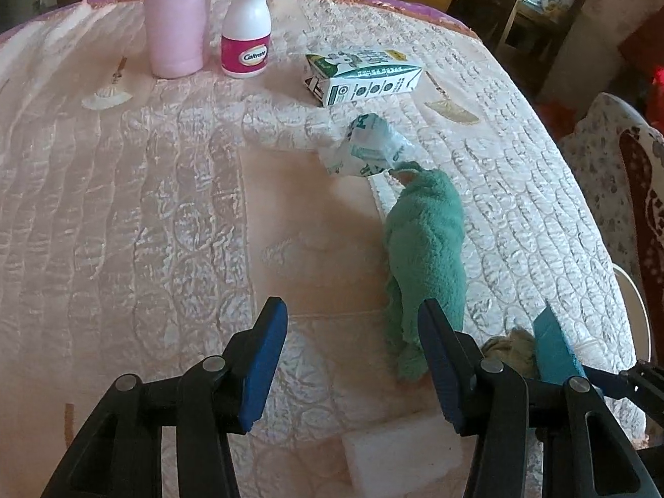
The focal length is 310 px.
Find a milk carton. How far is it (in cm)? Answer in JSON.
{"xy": [364, 79], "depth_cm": 26.5}
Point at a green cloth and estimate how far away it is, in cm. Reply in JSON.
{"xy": [427, 256], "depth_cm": 16.1}
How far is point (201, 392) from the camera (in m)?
0.064
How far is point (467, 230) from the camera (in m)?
0.244
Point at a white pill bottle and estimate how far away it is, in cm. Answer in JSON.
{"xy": [246, 26], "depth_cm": 22.5}
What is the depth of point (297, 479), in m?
0.128
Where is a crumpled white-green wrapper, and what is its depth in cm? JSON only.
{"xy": [366, 147], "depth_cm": 19.7}
